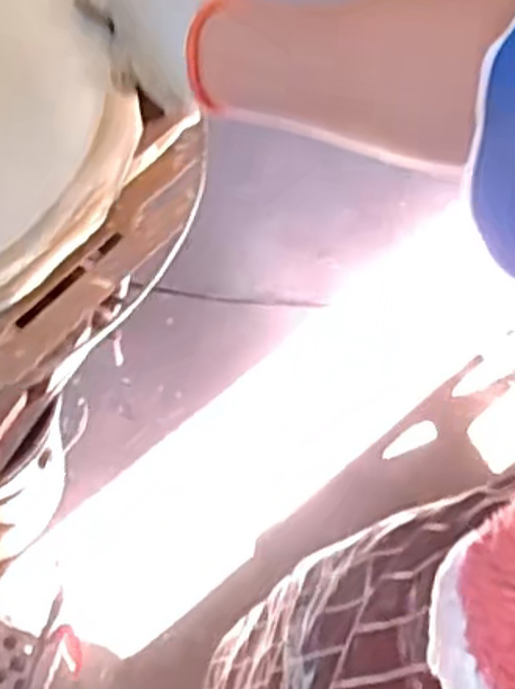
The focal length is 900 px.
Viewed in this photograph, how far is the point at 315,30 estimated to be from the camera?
0.460 meters

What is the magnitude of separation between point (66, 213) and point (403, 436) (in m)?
1.078

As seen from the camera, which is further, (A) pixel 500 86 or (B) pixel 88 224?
(B) pixel 88 224

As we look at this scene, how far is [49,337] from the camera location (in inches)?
23.27

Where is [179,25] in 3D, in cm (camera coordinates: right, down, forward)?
(-4.8, -19.8, 54.0)

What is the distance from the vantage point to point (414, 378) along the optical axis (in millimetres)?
1668

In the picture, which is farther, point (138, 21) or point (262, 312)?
point (262, 312)

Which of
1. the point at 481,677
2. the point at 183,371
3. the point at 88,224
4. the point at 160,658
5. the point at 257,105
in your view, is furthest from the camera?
the point at 183,371

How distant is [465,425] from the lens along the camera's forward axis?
5.135 ft

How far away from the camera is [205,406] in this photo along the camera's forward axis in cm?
150.8

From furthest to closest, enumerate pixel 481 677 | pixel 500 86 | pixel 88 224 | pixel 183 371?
pixel 183 371 > pixel 88 224 > pixel 500 86 > pixel 481 677

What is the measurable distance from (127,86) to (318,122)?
16.2 cm

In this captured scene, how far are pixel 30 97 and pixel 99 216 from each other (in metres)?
0.094

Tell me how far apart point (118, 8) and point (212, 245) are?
1016 mm

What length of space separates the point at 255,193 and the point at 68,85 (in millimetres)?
987

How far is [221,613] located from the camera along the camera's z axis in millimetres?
1367

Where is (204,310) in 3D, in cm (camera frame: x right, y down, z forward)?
(-9.3, -6.1, 155.6)

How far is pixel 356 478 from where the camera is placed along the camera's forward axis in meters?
1.512

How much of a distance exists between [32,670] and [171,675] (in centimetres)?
19.7

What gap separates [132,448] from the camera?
1461 millimetres

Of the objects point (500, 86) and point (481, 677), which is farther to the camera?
point (500, 86)

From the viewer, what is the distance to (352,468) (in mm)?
1512

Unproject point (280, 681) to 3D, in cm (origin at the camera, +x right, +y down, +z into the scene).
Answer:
(1.2, 20.6, 59.9)
